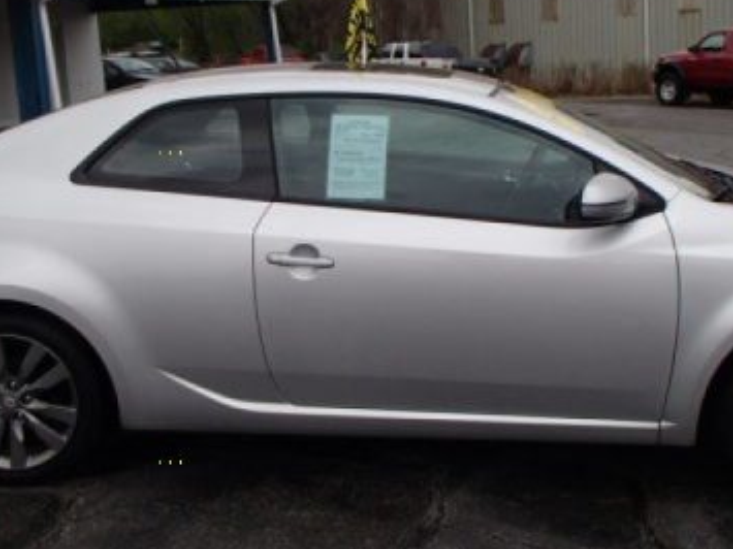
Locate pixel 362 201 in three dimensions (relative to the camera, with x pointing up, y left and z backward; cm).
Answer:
(26, 1, -351)

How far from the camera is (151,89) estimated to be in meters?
3.90

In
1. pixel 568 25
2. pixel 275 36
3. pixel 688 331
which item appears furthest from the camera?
pixel 568 25

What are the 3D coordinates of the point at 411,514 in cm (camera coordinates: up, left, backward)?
(-83, -16, -351)

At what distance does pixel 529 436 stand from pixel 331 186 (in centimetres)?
112

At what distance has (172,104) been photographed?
3.77 m

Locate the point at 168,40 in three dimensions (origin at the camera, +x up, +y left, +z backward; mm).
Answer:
(9780, 8244, -41685)

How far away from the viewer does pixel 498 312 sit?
3.37 m

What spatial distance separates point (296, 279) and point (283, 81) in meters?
0.80

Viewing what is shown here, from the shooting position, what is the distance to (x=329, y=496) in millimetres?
3664

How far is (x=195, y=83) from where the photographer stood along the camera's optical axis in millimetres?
3872

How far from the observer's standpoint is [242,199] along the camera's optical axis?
3569mm

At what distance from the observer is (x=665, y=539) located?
329cm

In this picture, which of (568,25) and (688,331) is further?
(568,25)

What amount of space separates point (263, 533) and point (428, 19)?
103ft

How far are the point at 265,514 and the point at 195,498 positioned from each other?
31 cm

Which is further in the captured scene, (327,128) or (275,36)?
(275,36)

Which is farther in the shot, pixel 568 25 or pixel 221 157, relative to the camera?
pixel 568 25

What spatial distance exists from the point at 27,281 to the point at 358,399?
1.24 m

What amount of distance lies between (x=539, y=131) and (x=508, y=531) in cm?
138

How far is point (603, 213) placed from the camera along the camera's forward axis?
129 inches

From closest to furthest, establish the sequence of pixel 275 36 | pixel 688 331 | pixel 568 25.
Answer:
pixel 688 331 < pixel 275 36 < pixel 568 25

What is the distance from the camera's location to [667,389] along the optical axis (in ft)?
11.1
